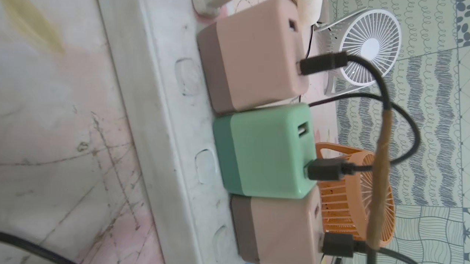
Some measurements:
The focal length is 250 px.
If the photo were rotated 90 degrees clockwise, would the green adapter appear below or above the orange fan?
Above.
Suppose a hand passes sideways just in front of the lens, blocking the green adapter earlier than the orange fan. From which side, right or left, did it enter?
Left.
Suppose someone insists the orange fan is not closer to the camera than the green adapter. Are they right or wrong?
Right.
